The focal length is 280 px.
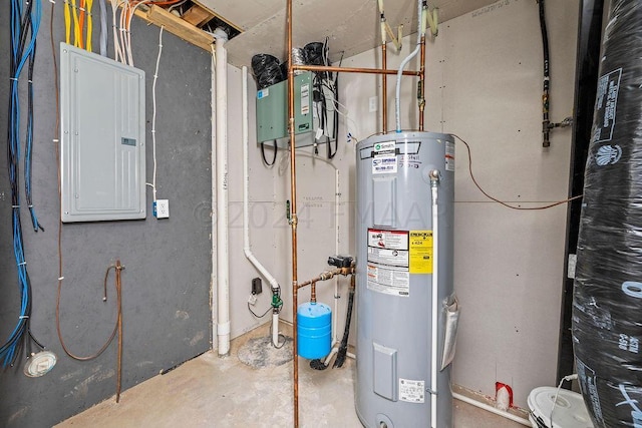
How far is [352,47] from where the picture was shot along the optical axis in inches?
80.8

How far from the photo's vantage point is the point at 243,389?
175 centimetres

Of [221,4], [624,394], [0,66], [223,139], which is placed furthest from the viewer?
[223,139]

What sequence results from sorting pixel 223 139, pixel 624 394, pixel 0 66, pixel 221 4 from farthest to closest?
pixel 223 139 > pixel 221 4 > pixel 0 66 > pixel 624 394

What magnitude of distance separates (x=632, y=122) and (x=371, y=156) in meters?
0.84

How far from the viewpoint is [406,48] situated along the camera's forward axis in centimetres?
188

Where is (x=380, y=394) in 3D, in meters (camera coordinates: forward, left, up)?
(1.36, -0.29, -0.88)

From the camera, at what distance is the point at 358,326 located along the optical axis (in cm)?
149

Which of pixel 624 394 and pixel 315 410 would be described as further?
pixel 315 410

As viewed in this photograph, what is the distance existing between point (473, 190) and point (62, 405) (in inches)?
100

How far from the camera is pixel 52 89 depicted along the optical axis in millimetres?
1397

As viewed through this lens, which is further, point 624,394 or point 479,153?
point 479,153

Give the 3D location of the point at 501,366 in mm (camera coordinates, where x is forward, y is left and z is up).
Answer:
(1593, -1027, -870)

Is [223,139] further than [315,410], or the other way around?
[223,139]

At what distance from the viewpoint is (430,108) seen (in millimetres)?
1777

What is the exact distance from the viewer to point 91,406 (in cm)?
158

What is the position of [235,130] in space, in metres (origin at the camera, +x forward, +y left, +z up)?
(2.29, 0.70, 0.68)

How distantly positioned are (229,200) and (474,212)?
1.76 m

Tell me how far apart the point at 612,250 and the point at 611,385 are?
1.10 ft

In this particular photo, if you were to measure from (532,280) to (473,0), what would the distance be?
1.56 m

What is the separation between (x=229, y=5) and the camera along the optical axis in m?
1.71

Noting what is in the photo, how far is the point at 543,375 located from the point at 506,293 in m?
0.44

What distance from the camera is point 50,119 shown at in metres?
1.39
